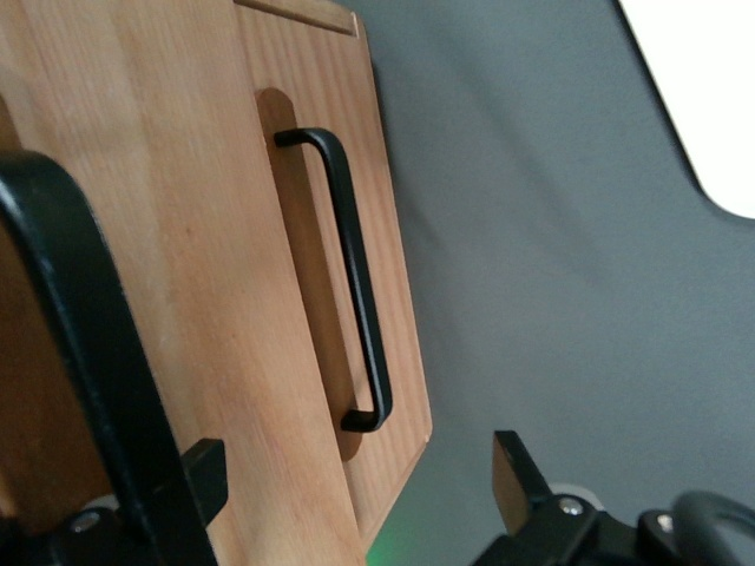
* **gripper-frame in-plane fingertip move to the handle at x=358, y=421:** left by 0.2 inches, down by 1.4 inches
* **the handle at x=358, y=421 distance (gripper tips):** 3.9 inches
